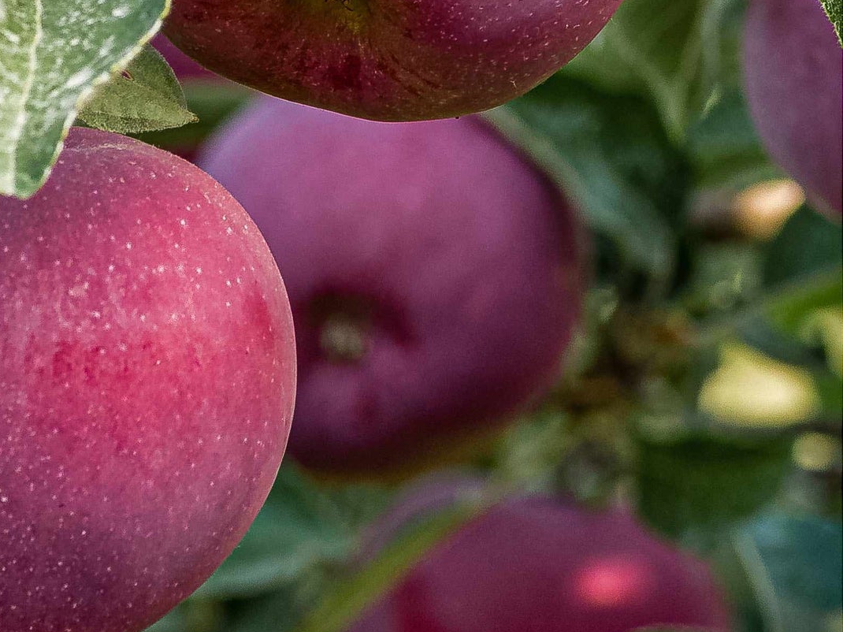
Estimate the blurred apple in background located at (403, 276)'s real width, not how big it looks in the image. I need it in inches. Tell me briefly. About 3.2 in, judging by the image.
Camera-to-blurred apple in background located at (403, 276) range in inches? Tell me briefly. Depth: 18.7 in.
